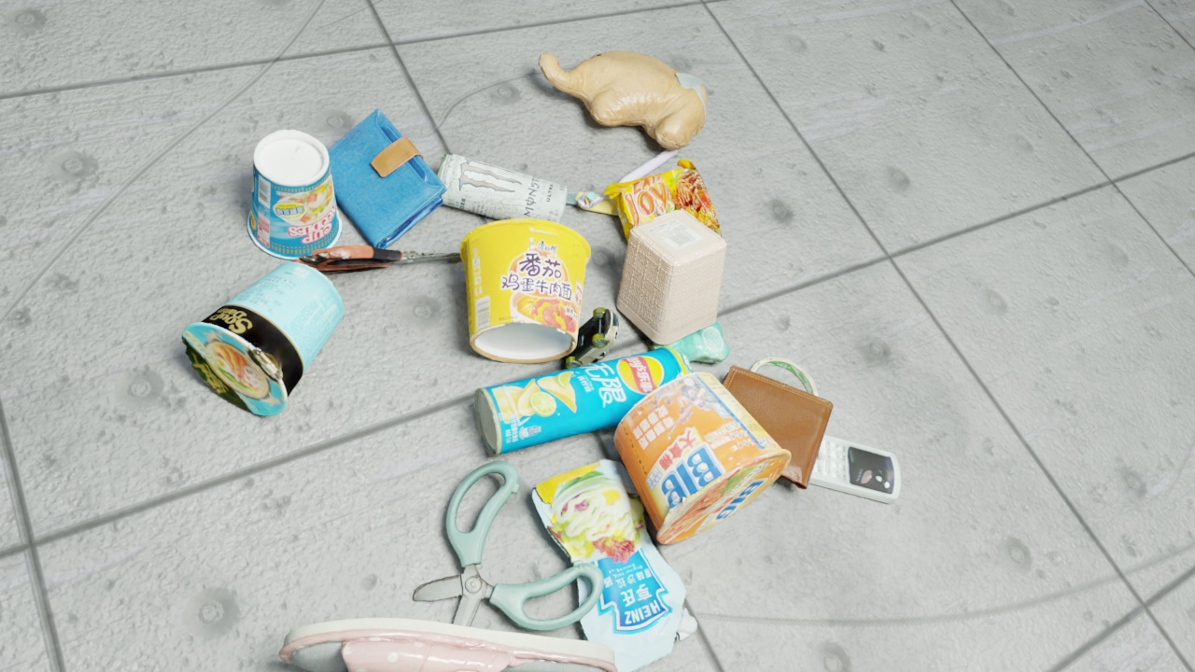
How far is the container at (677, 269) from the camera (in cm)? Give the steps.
Edges: (671, 212), (670, 343)
Actual size across the view ≈ 14.4 cm
Size in the image = sqrt((671 - 670)^2 + (343 - 212)^2) = 131 px
Focal length ≈ 860 px
Distance from the camera = focal length * actual size / size in the image = 860 * 14.4 / 131 = 94.5 cm
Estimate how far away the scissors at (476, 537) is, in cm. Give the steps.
Edges: (416, 589), (602, 589)
Actual size across the view ≈ 17.0 cm
Size in the image = 602 - 416 = 186 px
Distance from the camera = focal length * actual size / size in the image = 860 * 17.0 / 186 = 78.6 cm
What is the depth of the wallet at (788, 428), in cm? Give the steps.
Edges: (730, 367), (806, 487)
Actual size across the view ≈ 15.1 cm
Size in the image = sqrt((806 - 730)^2 + (487 - 367)^2) = 142 px
Distance from the camera = focal length * actual size / size in the image = 860 * 15.1 / 142 = 91.5 cm
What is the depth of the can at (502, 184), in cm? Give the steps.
Edges: (437, 175), (564, 210)
Actual size across the view ≈ 15.1 cm
Size in the image = sqrt((564 - 437)^2 + (210 - 175)^2) = 132 px
Distance from the camera = focal length * actual size / size in the image = 860 * 15.1 / 132 = 98.4 cm
